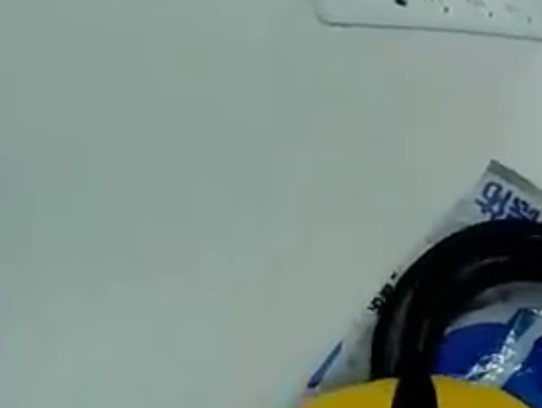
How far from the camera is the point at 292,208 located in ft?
0.558

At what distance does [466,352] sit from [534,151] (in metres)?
0.136

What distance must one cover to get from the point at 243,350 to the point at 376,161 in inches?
3.97

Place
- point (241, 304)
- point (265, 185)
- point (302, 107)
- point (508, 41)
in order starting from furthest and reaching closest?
1. point (508, 41)
2. point (302, 107)
3. point (265, 185)
4. point (241, 304)

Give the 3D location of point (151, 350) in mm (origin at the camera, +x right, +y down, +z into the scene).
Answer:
(-45, 49, 138)

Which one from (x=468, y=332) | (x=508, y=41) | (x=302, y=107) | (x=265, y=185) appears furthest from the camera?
(x=508, y=41)

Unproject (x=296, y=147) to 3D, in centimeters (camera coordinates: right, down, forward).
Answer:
(1.1, -2.4, 18.5)

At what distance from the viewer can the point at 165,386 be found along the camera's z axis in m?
0.132

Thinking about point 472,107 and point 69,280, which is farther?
point 472,107

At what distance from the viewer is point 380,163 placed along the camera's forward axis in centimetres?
18.4

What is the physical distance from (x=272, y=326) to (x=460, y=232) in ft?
0.246

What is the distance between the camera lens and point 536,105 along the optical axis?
0.220 meters

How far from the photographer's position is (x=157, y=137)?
183 mm

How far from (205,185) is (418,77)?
133mm

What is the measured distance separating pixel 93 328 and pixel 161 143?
0.082 m

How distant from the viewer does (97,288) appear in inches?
5.81

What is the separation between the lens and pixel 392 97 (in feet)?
0.681

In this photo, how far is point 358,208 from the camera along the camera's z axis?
0.565 ft

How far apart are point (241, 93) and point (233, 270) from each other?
0.287 ft

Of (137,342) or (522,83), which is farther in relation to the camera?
(522,83)

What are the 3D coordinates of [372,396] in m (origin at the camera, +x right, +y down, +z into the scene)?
(0.023, 0.049, 0.098)

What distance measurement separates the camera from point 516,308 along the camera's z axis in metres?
0.128

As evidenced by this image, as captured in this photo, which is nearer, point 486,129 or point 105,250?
point 105,250
